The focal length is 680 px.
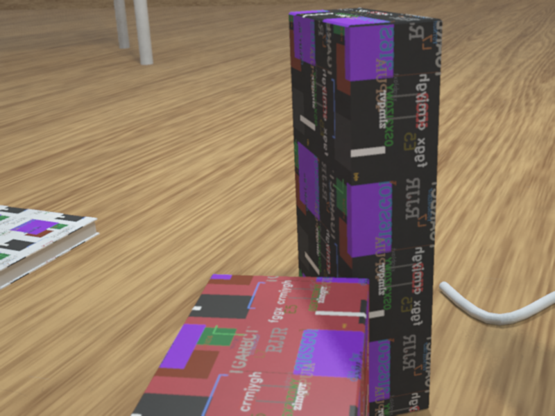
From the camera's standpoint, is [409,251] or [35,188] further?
[35,188]

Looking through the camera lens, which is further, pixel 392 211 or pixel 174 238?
pixel 174 238

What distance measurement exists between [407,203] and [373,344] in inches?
2.61

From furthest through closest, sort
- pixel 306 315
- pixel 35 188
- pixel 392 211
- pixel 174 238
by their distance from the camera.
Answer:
pixel 35 188 > pixel 174 238 > pixel 392 211 > pixel 306 315

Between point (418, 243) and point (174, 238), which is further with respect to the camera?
point (174, 238)

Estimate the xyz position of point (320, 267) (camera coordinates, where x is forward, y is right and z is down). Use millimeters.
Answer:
(336, 21, 30)

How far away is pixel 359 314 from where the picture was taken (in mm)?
255

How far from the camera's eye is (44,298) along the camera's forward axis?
0.452 m

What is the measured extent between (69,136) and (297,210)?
60.8 centimetres

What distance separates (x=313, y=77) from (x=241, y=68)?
112.1 cm

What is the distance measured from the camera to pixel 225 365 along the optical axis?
22.6cm

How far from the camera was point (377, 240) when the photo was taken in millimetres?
287

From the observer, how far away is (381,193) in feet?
0.919

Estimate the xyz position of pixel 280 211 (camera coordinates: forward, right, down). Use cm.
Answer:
(58.9, 0.3, 0.3)

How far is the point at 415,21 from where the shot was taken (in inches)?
10.26

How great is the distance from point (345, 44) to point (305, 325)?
108 millimetres

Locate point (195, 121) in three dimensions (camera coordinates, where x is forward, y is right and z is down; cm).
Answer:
(94.6, -11.3, -12.0)

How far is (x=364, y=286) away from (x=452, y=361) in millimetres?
113

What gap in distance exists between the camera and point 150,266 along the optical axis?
49.3cm

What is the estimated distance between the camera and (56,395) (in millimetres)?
348

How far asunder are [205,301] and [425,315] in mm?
102

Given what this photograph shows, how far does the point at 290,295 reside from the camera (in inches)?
10.68

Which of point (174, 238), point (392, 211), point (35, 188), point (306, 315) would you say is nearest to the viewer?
point (306, 315)
